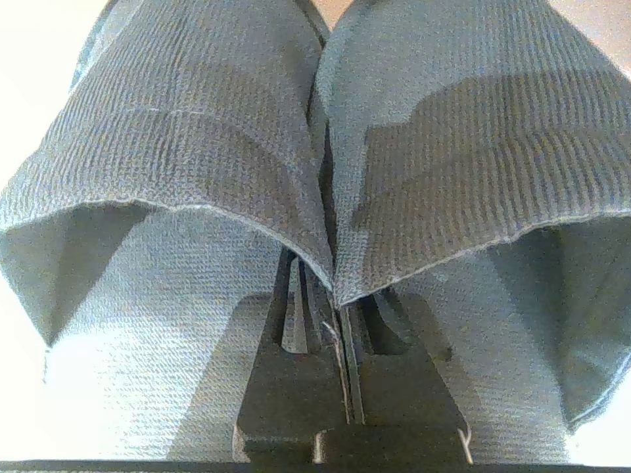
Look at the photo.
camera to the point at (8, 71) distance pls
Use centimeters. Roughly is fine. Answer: I'd estimate 26 cm.
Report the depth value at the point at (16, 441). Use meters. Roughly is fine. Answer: The camera is 0.34 m from the point at (16, 441).
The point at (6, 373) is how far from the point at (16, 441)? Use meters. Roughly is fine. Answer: I'd say 0.06 m.
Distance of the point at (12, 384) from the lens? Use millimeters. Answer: Close to 337 mm.
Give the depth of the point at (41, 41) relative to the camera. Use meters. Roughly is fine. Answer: Maybe 0.26 m.
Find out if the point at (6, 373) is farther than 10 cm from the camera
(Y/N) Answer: Y
